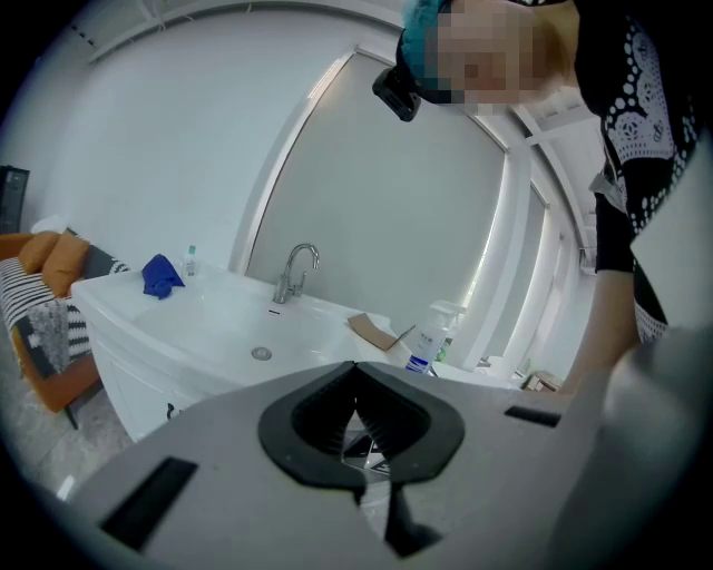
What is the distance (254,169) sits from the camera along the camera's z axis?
572mm

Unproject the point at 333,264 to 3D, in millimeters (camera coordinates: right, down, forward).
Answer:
(-103, -88, 897)

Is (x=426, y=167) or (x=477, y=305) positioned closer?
(x=426, y=167)

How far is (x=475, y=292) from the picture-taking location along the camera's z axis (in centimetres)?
116.0

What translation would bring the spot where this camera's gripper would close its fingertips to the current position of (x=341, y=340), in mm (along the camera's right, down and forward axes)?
(-49, 166, 483)

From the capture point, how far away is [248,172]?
568 mm

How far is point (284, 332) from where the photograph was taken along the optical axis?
21.49 inches

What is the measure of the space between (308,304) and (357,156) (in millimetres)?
826

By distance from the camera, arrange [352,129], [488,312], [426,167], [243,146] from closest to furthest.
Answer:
[243,146]
[352,129]
[426,167]
[488,312]

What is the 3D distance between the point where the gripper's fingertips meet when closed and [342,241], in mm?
819

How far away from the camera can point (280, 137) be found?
0.587 m

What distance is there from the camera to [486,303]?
1.060 meters

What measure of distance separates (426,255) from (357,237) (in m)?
0.461

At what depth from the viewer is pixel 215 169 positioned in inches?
20.76

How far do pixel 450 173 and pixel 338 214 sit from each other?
838 millimetres

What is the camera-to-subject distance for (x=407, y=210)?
91.9cm

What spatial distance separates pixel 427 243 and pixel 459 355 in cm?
92.0

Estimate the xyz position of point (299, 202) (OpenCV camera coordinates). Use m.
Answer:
(-0.276, -0.407, 0.796)

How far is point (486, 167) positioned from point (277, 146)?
149.3 centimetres

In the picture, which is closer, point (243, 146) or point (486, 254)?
point (243, 146)

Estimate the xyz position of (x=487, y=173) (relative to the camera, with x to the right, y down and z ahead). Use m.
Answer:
(1.081, -0.866, 0.982)

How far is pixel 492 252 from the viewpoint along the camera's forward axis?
1.089m

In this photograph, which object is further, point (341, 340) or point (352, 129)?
point (352, 129)

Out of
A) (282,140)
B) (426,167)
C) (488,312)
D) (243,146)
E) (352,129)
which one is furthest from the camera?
(488,312)

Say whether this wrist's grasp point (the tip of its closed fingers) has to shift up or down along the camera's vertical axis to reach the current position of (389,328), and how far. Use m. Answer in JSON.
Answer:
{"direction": "down", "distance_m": 0.168}

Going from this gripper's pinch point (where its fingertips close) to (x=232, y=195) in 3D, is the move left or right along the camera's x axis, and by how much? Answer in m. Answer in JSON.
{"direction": "left", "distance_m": 0.519}

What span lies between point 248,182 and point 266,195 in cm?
16.0
